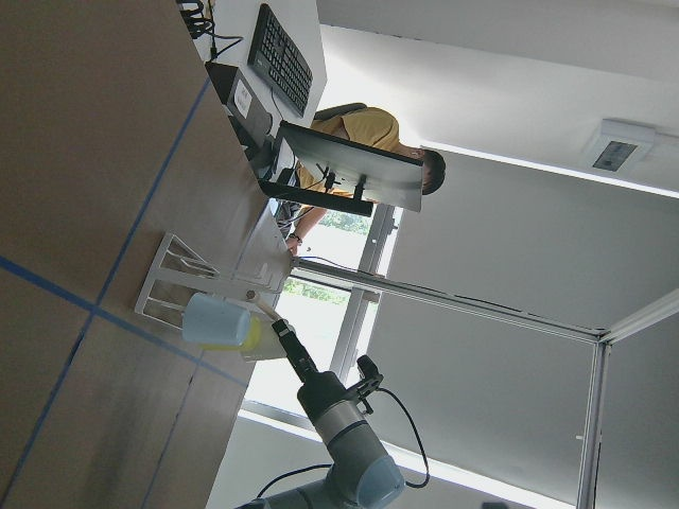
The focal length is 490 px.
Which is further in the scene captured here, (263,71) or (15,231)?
(263,71)

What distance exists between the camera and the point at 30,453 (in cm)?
59.4

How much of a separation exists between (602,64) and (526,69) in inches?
11.81

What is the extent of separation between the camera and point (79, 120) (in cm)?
54.5

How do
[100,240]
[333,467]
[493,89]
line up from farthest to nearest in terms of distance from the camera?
[493,89], [333,467], [100,240]

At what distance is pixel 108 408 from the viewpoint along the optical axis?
0.74 meters

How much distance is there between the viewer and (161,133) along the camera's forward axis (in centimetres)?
70.0

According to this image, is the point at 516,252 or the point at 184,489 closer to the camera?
the point at 184,489

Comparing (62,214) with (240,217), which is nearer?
(62,214)

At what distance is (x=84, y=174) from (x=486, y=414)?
2.29 m

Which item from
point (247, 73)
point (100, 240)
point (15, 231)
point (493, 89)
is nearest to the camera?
point (15, 231)

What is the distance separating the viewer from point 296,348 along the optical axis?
2.578 feet

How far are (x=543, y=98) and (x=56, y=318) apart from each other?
7.621ft

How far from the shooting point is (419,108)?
105.18 inches

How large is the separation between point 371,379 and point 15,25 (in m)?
0.62

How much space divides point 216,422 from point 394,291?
1.999ft

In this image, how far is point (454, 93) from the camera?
8.138 ft

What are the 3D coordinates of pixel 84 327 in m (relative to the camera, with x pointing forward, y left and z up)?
(0.637, 0.331, -0.090)

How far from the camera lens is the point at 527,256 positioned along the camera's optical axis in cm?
266.6

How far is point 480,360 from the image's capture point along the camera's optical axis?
2510mm

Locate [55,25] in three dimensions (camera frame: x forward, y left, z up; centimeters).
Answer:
(48.3, 28.0, 22.8)

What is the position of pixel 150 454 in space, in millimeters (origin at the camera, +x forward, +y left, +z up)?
(905, 349, -362)

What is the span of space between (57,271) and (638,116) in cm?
249.0
